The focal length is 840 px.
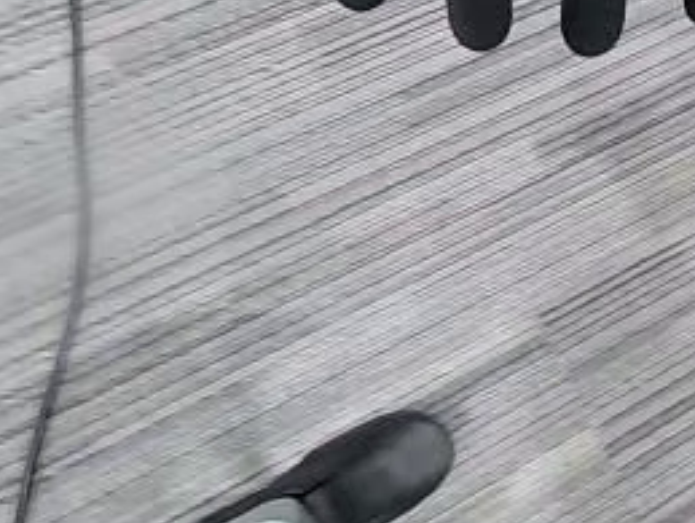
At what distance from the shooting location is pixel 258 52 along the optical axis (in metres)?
0.623

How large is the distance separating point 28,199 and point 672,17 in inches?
18.76

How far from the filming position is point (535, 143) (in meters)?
0.611

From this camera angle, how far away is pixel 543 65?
61.5cm

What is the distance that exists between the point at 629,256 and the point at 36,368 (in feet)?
1.317

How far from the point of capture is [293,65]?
0.622 meters

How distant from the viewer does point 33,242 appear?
61.5 centimetres

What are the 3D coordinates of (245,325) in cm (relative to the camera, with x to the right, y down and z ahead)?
(-6.6, 4.2, 60.9)

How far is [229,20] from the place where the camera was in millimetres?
625

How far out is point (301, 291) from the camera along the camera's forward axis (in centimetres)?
61.0

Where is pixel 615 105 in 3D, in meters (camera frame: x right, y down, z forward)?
(0.200, -0.118, 0.613)

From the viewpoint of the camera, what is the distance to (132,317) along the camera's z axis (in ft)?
2.004

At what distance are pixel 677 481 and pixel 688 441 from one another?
2.9cm

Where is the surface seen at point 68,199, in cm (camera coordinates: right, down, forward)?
(-17.8, -4.4, 61.7)

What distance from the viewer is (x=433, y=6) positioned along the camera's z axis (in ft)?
2.041

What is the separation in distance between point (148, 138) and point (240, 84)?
2.73 inches

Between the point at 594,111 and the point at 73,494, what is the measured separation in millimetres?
431

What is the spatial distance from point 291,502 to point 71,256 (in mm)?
216
